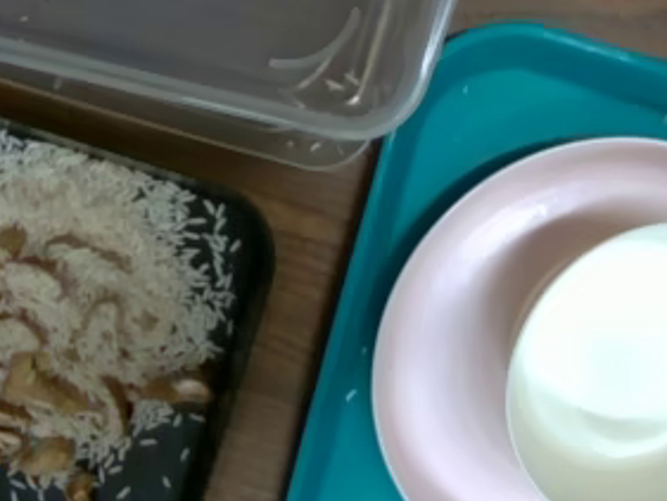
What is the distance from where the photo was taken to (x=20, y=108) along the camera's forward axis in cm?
30.0

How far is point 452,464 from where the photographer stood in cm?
30.6

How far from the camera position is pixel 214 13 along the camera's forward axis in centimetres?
29.0

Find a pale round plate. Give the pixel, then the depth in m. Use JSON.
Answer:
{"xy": [440, 390], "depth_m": 0.301}

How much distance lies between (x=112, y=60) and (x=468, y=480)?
0.21 meters

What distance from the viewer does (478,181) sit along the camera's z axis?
0.30 meters

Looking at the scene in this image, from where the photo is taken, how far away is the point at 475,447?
30.7cm

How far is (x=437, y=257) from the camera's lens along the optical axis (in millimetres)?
288

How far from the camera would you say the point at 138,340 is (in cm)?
30.4

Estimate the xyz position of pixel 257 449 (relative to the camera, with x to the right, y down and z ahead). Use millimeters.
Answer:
(-31, 83, 318)

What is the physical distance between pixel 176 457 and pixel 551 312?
6.40 inches

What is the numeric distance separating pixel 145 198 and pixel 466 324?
0.13 meters

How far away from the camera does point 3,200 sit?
0.980 feet

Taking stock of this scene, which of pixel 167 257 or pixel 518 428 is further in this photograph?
pixel 167 257

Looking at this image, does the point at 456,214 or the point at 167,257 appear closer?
the point at 456,214

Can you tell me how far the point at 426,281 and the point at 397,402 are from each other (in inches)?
1.93

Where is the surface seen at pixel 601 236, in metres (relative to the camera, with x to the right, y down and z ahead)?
(0.105, -0.005, 0.295)
